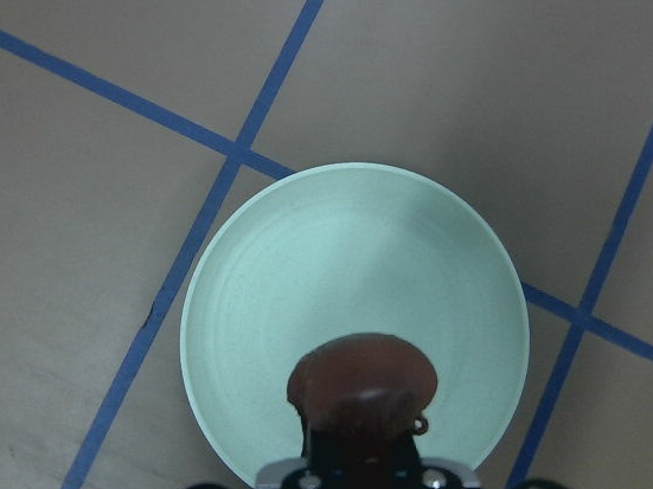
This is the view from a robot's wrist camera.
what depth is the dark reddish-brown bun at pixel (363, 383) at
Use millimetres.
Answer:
About 141 mm from the camera.
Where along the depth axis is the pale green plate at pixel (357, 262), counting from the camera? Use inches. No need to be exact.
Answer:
Roughly 13 in from the viewpoint.
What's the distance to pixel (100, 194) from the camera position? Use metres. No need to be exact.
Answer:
Somewhere near 0.32 m.
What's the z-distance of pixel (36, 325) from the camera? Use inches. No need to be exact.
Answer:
The camera is 12 in from pixel (36, 325).
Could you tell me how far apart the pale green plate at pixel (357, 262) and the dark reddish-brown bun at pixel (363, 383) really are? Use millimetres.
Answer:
I'd say 195 mm.
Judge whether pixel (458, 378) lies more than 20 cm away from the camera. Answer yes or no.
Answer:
Yes
